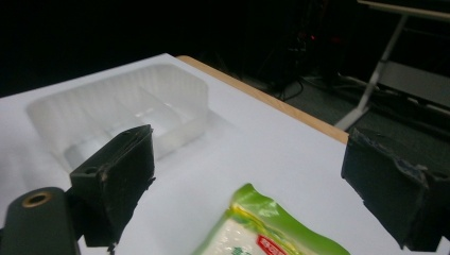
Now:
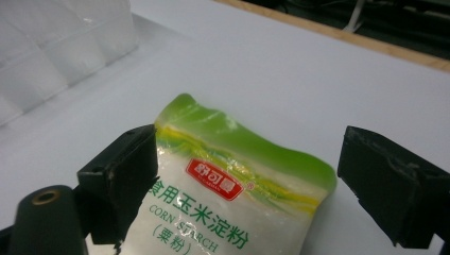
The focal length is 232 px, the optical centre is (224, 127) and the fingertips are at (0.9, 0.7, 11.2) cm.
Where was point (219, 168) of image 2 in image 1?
[275, 243]
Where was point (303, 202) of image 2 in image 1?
out of view
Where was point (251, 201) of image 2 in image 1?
out of view
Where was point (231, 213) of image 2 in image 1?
out of view
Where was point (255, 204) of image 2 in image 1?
out of view
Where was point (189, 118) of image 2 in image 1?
[251, 202]
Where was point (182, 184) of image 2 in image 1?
[254, 252]
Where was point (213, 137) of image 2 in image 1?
[269, 219]
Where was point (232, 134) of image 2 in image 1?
[281, 218]
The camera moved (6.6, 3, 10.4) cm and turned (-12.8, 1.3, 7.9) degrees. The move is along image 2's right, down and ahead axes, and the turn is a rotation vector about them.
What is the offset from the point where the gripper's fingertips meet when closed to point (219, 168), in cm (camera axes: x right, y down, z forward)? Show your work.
Same point in image 1: (275, 243)
Lens distortion: small
Without the rotation = (275, 243) rotated by (12.8, -1.3, -7.9) degrees = (277, 177)
Disparity in x = 277 - 219 = 58 px
Pixels from centre = 277 - 224 = 53 px
Depth = (focal length × move right - pixels from centre × move ahead) / disparity = (232 × 6.6 - 53 × 10.4) / 58 = (1531.2 - 551.2) / 58 = 980 / 58 = 16.9 cm
Right of the camera = (x - centre x) × depth / focal length = (219 - 224) × 16.9 / 232 = -0.4 cm
Down from the camera = (y - centre y) × depth / focal length = (168 - 127) × 16.9 / 232 = 3.0 cm
From the fingertips = (right, down, depth) - fingertips = (-0.4, 3.0, 16.9) - (0.9, 0.7, 11.2) = (-1.3, 2.3, 5.7) cm
Would the fingertips close on that exact spot? no
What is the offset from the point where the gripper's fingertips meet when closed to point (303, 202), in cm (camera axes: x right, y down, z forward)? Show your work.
Same point in image 1: out of view, so can't triangulate
Depth ≈ 14.7 cm
Right of the camera = (x - centre x) × depth / focal length = (303 - 224) × 14.7 / 232 = 5.0 cm
Down from the camera = (y - centre y) × depth / focal length = (202 - 127) × 14.7 / 232 = 4.8 cm
From the fingertips = (right, down, depth) - fingertips = (5.0, 4.8, 14.7) - (0.9, 0.7, 11.2) = (4.1, 4.1, 3.5) cm
Would the fingertips close on that exact spot? no
